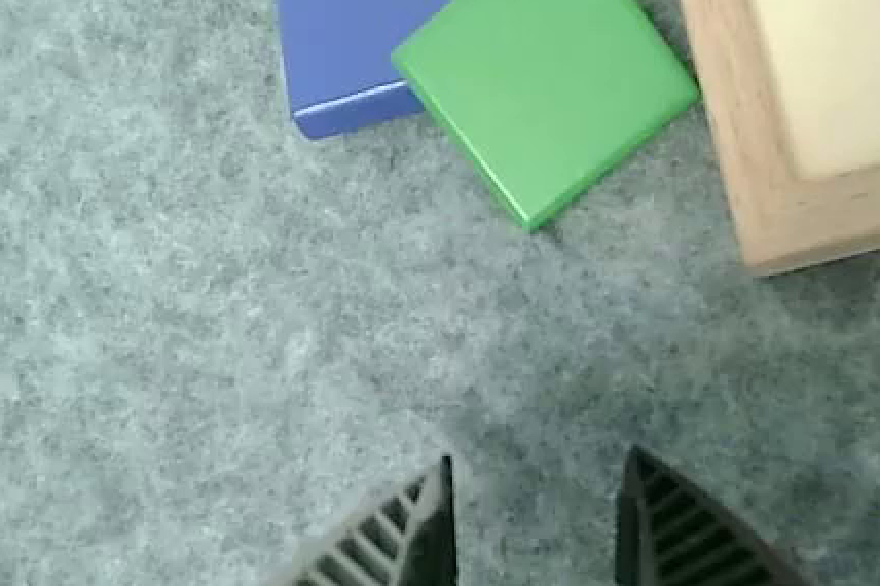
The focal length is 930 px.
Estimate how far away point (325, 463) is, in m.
0.156
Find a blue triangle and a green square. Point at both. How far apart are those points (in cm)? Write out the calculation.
Blue triangle: at (352, 3), depth ≈ 16.0 cm
Green square: at (543, 66), depth ≈ 14.3 cm
Offset in the image plane ≈ 3.7 cm
Depth offset = 16.0 - 14.3 = 1.7 cm
Total distance = √(offset in the image plane² + depth offset²) = √(3.7² + 1.7²) = 4.1 cm
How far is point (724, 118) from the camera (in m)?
0.138
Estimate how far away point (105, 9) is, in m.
0.180
